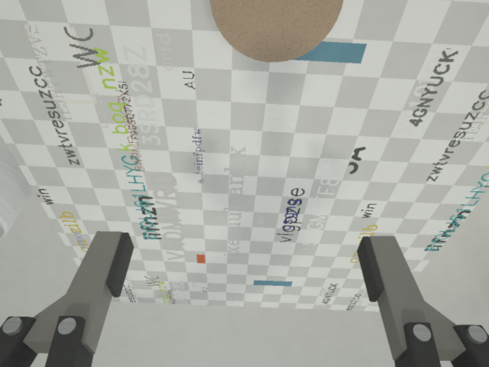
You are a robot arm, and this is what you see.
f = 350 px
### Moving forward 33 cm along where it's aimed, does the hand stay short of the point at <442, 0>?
No.

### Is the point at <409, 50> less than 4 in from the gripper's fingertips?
No.

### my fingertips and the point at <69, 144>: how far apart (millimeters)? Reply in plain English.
Straight-line range from the fingertips to the point at <69, 144>: 279 mm.

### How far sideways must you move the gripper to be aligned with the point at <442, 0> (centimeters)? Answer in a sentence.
The sideways correction needed to align the end effector with the point at <442, 0> is 13.2 cm right.

